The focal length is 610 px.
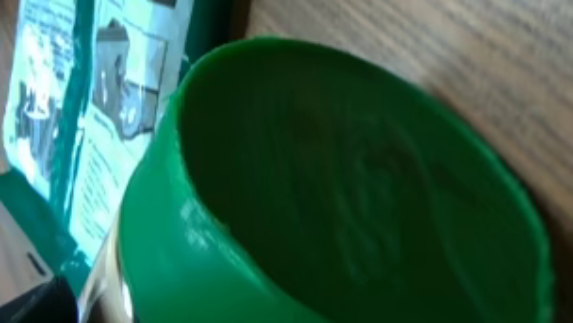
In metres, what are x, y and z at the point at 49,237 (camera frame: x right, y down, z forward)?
(-0.093, 0.029, 0.259)

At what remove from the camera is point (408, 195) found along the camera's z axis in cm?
10.1

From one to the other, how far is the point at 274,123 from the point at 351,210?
1.8 centimetres

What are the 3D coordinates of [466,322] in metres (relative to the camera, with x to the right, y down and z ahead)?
(0.027, 0.023, 0.091)

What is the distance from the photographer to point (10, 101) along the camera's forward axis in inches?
10.56

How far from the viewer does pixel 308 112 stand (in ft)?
0.335

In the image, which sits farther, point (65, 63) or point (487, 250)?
point (65, 63)

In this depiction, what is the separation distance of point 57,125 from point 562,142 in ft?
0.627

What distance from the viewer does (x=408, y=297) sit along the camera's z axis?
8.9 cm

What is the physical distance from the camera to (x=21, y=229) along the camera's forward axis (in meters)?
0.267

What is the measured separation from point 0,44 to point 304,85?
0.902 ft

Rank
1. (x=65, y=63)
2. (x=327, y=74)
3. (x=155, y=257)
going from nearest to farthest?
(x=155, y=257)
(x=327, y=74)
(x=65, y=63)

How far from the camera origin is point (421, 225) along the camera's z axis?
98 mm

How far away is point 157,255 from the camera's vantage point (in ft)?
0.273

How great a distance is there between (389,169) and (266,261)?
0.100ft

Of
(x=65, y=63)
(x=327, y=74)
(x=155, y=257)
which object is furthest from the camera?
(x=65, y=63)

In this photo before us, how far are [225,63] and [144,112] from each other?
83mm

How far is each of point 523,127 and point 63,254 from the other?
7.63 inches

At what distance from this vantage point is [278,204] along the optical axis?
0.292 ft

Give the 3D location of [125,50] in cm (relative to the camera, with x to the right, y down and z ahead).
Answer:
(-4.8, -3.4, 18.8)

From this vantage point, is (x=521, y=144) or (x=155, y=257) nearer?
(x=155, y=257)

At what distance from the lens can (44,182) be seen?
0.836 ft

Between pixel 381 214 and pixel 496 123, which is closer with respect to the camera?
pixel 381 214
